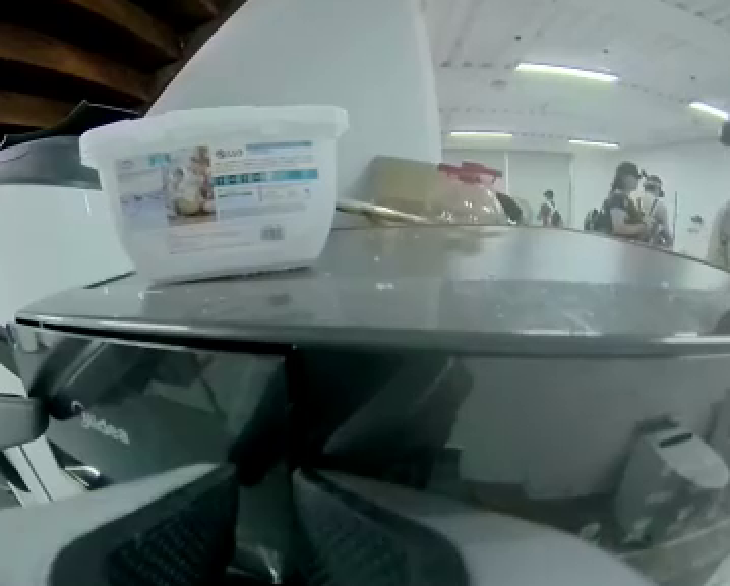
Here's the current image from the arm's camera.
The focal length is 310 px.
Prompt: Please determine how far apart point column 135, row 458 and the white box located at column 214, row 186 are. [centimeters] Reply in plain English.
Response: Around 15.0 centimetres, point to point.

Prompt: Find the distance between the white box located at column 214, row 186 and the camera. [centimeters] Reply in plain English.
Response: Somewhere near 15.6 centimetres.

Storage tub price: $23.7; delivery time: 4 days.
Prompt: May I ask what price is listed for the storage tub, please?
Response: $23.7

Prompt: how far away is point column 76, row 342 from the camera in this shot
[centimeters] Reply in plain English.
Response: 9.3 centimetres from the camera.

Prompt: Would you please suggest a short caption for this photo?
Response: Robot gripper facing a labelled tub

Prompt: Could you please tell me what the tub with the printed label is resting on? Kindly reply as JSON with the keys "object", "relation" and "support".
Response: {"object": "tub with a printed label", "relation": "on", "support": "flat top of a dark appliance"}

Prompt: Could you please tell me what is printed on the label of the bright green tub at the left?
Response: The tub is actually white rather than green, and its label shows a picture, lines of text and a barcode.

